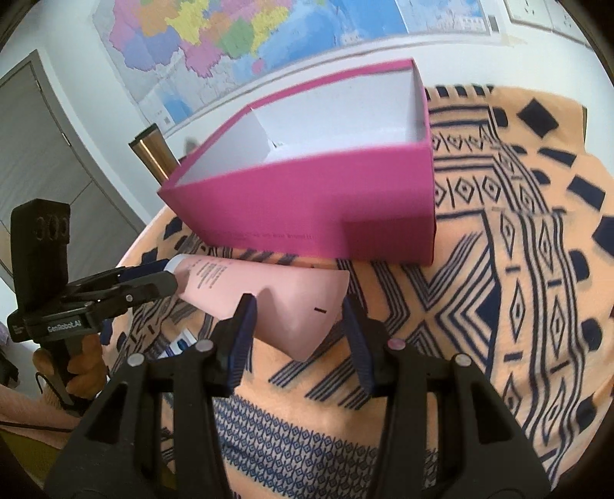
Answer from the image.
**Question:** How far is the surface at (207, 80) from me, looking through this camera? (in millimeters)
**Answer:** Roughly 410 millimeters

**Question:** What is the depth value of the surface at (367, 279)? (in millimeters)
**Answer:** Roughly 181 millimeters

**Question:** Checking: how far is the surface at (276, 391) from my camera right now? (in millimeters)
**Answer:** Roughly 146 millimeters

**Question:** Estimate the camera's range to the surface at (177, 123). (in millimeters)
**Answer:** Roughly 561 millimeters

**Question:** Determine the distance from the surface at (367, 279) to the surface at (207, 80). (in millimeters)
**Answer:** Roughly 521 millimeters

